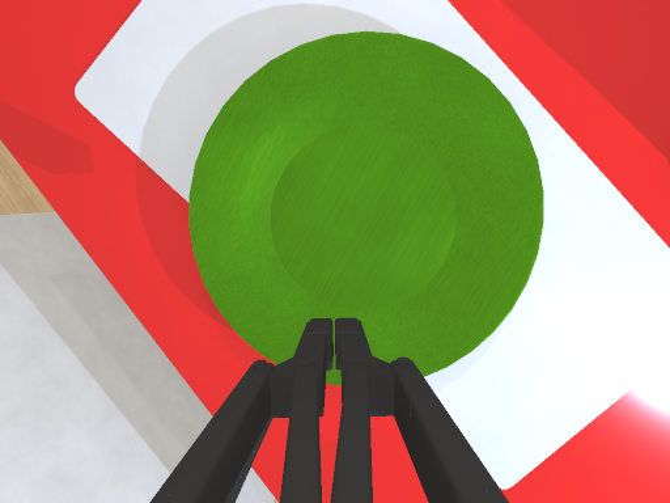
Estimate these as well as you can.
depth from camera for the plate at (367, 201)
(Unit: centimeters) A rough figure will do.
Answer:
24 cm.
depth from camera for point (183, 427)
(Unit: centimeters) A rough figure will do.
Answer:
69 cm.
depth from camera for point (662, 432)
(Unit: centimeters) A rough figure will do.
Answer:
27 cm.
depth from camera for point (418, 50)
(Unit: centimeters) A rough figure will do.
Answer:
20 cm.
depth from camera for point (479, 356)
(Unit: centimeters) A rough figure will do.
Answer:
26 cm.
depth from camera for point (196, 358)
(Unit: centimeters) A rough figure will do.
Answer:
26 cm.
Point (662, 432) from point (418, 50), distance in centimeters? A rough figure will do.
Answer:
34 cm.
